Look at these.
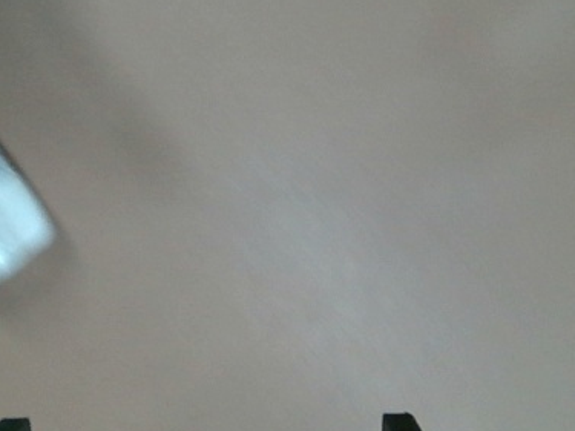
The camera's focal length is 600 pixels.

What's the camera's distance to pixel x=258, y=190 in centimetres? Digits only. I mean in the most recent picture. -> 38.1
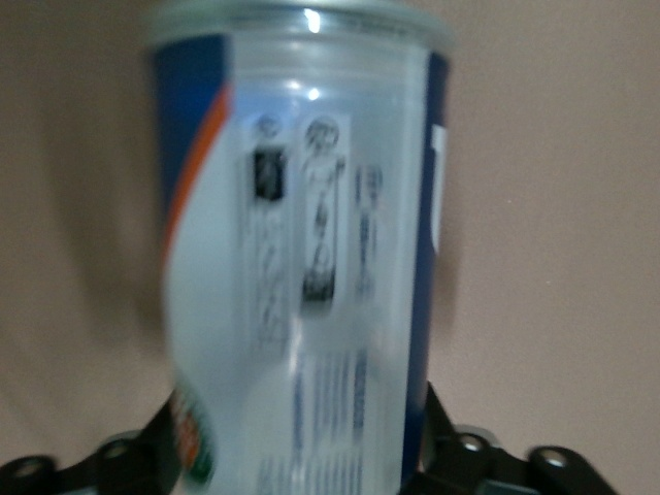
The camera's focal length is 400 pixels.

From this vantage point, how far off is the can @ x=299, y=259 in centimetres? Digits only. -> 8.6
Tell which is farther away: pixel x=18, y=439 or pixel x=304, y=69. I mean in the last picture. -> pixel x=18, y=439
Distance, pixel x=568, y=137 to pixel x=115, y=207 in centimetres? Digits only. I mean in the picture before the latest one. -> 30.8
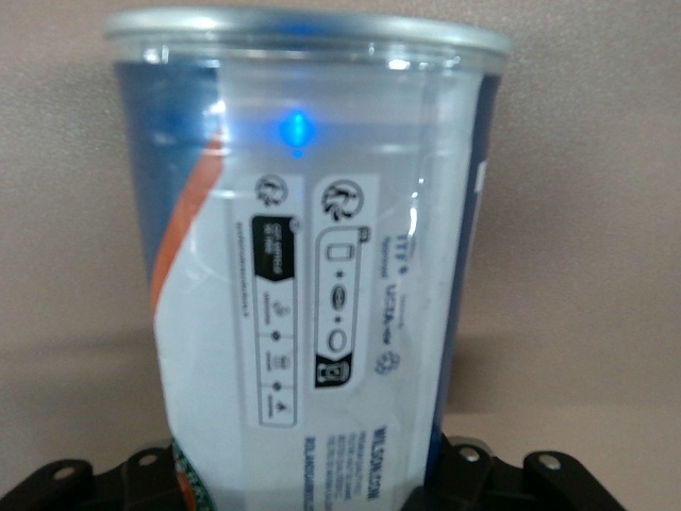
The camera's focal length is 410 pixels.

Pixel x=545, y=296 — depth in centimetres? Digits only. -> 13.7
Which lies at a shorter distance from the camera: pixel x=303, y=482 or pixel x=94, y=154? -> pixel x=303, y=482
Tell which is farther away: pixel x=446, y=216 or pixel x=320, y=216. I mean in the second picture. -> pixel x=446, y=216
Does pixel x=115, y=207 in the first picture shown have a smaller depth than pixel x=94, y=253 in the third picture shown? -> no
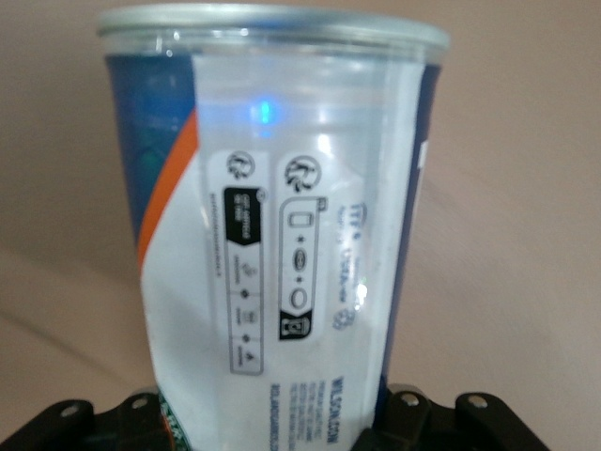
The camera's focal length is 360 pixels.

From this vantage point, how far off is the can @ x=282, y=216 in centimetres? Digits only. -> 6.8
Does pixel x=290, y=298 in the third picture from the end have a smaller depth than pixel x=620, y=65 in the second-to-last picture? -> yes
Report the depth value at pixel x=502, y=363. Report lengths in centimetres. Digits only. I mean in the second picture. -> 16.9
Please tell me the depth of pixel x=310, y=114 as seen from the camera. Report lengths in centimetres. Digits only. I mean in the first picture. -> 37.8
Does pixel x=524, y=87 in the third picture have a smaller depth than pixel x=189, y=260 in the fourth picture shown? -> no
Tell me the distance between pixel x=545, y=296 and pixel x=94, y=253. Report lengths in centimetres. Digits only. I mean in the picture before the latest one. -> 15.6
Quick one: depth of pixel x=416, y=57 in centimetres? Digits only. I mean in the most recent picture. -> 11.8
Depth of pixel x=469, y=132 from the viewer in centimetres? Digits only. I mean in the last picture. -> 20.3
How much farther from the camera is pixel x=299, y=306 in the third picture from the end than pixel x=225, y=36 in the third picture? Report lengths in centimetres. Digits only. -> 2.3
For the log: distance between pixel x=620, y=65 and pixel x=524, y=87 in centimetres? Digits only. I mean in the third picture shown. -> 2.5
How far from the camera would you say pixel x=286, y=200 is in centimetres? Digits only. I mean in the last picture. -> 6.8
